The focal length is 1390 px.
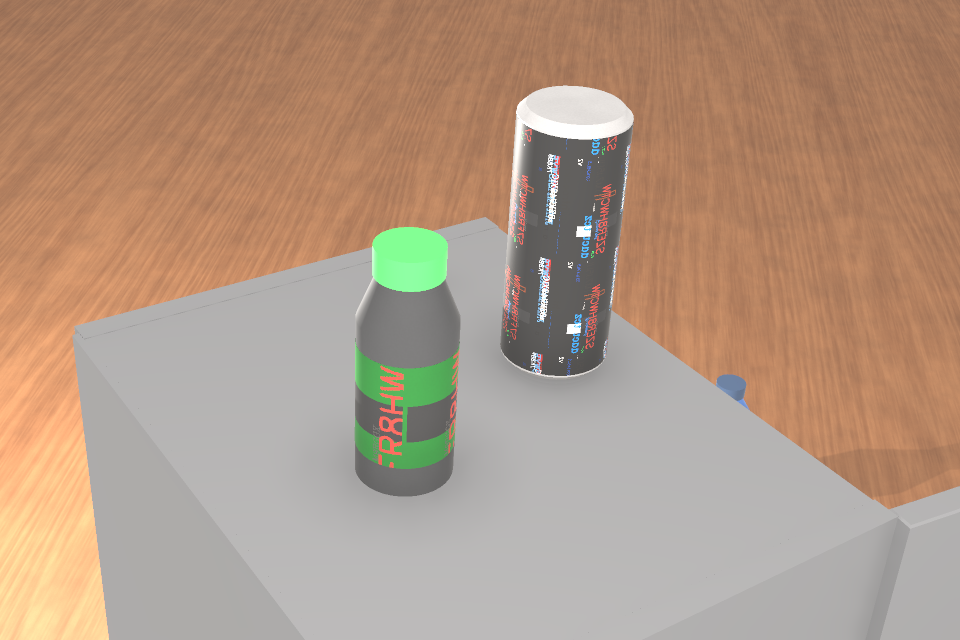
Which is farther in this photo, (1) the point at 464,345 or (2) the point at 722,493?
(1) the point at 464,345

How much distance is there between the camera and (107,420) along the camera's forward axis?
0.675m

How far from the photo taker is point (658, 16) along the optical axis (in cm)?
282.8

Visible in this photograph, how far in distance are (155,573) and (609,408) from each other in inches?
9.19

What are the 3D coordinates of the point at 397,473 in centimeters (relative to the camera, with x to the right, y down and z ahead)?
(-3.5, 6.5, 58.9)

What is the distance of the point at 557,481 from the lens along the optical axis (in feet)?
1.999

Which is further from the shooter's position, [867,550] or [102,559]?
[102,559]

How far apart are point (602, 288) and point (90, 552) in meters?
0.881

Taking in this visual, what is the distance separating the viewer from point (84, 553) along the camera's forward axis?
1.375m

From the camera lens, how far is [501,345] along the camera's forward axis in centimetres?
68.8

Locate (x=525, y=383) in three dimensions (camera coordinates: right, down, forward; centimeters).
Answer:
(2.2, 3.1, 67.3)

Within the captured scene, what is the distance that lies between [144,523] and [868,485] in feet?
3.445

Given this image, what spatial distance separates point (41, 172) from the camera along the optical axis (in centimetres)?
208.4

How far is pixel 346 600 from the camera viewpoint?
539mm

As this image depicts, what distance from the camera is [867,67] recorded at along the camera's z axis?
8.662 ft

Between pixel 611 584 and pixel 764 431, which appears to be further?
pixel 764 431

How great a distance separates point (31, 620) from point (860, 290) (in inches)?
45.80
